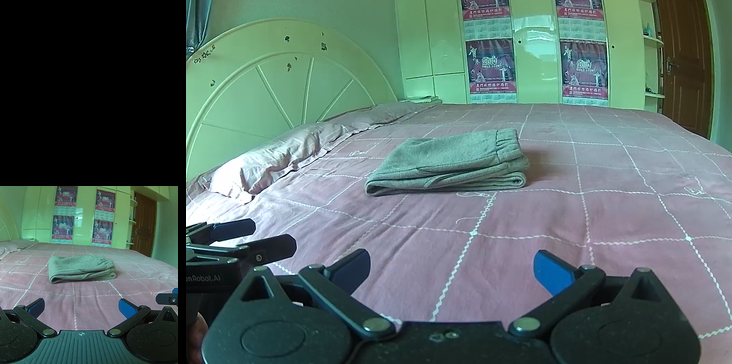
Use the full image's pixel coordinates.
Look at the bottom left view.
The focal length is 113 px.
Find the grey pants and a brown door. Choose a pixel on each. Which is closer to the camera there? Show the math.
Grey pants: pixel (81, 269), depth ≈ 44.5 cm
Brown door: pixel (143, 228), depth ≈ 242.4 cm
Comparison: 44.5 < 242.4
Closer to the camera: grey pants
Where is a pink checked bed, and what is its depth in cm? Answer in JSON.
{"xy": [6, 282], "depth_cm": 34.1}
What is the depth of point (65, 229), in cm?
189.2
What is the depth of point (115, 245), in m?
2.102
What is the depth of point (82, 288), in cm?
37.9
